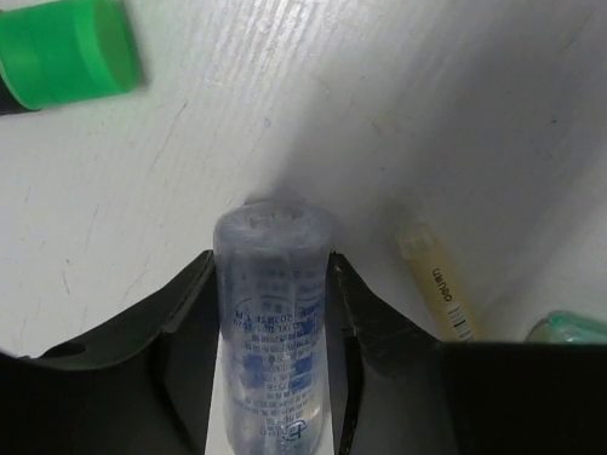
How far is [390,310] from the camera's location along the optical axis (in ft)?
0.318

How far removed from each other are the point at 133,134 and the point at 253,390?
86 millimetres

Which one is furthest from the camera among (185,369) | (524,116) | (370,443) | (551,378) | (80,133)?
(80,133)

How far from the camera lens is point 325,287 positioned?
0.140m

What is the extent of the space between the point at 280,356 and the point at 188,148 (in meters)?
0.067

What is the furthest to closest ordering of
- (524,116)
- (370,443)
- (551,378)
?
1. (524,116)
2. (370,443)
3. (551,378)

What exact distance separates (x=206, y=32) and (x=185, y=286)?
6.8 centimetres

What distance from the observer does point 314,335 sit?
0.142 m

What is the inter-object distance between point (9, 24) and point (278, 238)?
0.091 metres

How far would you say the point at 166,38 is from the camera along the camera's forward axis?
128 millimetres

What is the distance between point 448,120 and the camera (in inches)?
4.93

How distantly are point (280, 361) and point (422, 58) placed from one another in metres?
0.091

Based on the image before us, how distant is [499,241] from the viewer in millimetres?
138

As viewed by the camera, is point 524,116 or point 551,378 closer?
point 551,378

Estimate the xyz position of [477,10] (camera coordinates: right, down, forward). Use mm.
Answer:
(42, -52, 112)

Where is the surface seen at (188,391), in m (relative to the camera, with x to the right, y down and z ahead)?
(-0.024, 0.034, 0.099)

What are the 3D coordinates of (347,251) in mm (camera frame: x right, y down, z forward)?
(14, 7, 149)

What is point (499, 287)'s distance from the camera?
0.145m

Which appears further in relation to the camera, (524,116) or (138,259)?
(138,259)

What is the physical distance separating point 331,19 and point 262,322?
82 millimetres

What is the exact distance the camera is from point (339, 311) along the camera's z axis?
10.6 cm

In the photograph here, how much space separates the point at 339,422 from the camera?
0.323 feet

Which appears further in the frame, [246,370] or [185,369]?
[246,370]
